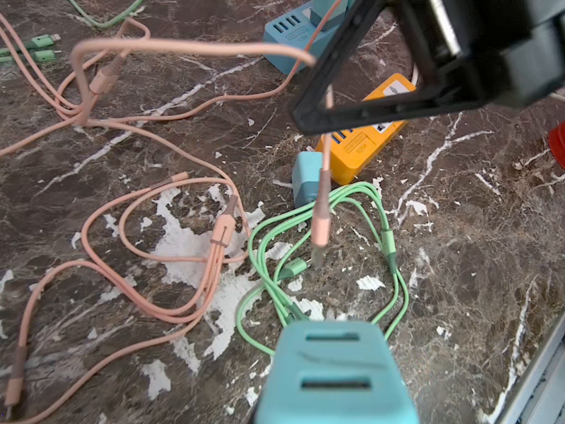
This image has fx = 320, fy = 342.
- depth to point (238,82): 37 centimetres
- camera-nearest of point (220,248) and point (162,62): Point (220,248)
- extra camera distance point (141,165) compared to point (5,331): 6 centimetres
